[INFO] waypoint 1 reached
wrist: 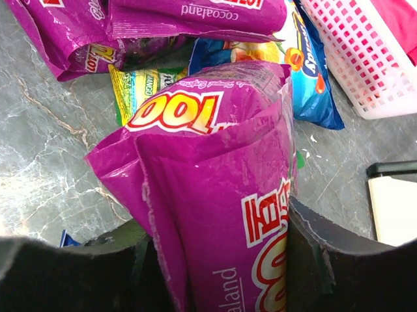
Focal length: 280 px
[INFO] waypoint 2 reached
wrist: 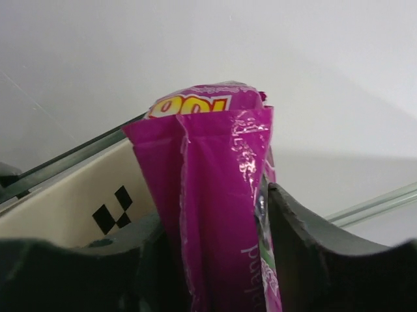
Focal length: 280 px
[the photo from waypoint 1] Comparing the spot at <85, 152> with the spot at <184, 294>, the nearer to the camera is the spot at <184, 294>.
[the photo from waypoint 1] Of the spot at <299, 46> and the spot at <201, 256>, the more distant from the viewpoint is the spot at <299, 46>.
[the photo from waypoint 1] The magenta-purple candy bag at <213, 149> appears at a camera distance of 7.0 cm.
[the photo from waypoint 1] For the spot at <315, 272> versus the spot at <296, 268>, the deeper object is the spot at <296, 268>.
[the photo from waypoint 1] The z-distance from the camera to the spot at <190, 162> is 6.9 cm.
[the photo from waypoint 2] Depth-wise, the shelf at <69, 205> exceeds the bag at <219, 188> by 5.1 cm.
